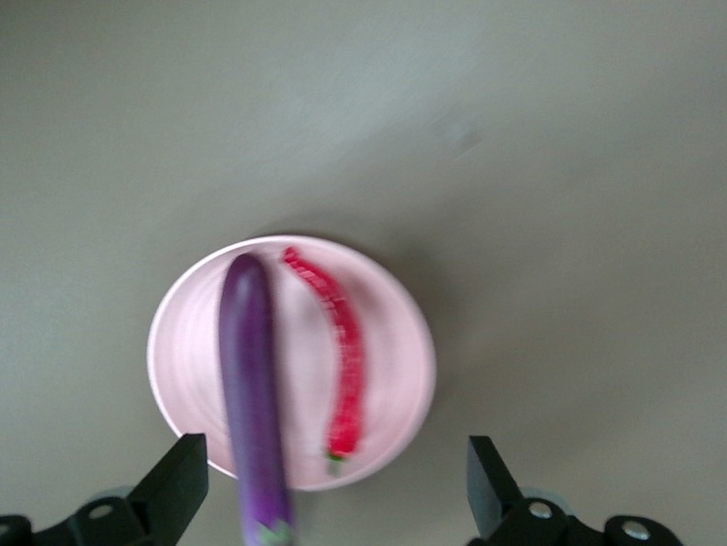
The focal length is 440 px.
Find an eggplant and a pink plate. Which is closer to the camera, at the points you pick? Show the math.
Eggplant: at (249, 387), depth ~ 28.4 cm
Pink plate: at (398, 341), depth ~ 31.3 cm
Compare the depths: 28.4 < 31.3
Closer to the camera: eggplant
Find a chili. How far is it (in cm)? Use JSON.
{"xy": [351, 365], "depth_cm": 31.2}
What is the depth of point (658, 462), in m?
0.353
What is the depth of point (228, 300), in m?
0.274
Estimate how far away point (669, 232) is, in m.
0.302
